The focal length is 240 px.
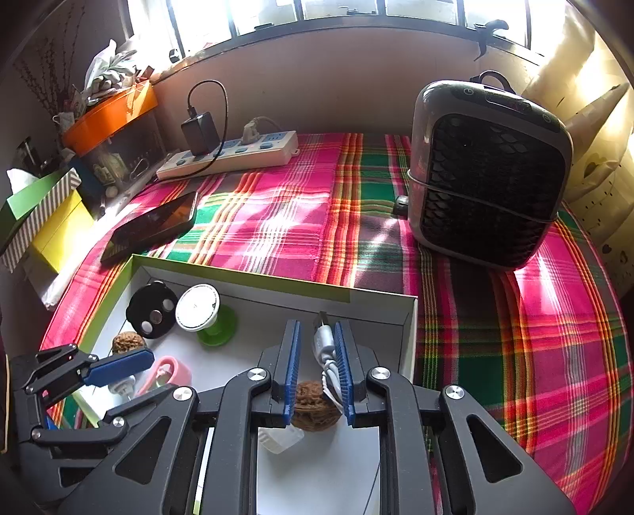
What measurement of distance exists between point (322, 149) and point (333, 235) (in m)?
0.19

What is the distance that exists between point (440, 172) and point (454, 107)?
4.4 centimetres

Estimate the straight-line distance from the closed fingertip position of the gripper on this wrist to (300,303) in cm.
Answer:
3.3

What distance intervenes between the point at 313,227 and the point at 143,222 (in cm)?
23.7

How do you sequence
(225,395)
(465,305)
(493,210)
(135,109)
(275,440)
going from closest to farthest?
(225,395), (275,440), (493,210), (465,305), (135,109)

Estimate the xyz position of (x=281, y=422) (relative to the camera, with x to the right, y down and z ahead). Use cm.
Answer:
(-1.0, 4.9, 6.4)

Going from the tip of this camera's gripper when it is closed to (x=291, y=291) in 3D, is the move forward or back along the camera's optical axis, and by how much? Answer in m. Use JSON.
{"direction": "forward", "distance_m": 0.022}

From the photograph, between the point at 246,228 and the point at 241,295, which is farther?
the point at 246,228

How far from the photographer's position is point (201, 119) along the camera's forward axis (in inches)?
11.76

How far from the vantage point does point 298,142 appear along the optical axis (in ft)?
1.20

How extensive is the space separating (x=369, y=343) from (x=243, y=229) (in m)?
0.16

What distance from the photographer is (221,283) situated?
0.559ft

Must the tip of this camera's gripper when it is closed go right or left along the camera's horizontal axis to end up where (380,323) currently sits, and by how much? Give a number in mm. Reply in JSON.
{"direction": "right", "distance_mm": 41}

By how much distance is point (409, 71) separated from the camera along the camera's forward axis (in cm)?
28.4

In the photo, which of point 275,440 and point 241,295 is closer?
point 275,440

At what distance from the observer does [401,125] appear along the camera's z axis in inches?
14.29

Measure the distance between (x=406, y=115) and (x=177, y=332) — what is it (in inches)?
17.80

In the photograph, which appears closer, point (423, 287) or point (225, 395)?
point (225, 395)

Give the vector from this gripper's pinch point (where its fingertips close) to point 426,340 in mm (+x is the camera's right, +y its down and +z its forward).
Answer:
(71, 12, 13)

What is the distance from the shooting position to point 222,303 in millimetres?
178

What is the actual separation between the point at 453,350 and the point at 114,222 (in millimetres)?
503

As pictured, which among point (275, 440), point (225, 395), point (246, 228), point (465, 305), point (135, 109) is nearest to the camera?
point (225, 395)

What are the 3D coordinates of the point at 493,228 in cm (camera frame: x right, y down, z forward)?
(12.2, -2.6, 13.3)

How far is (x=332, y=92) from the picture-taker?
352mm

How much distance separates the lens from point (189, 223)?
9.75 inches

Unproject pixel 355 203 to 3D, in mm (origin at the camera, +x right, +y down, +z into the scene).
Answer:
(41, -63, 240)

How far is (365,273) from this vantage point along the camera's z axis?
0.18m
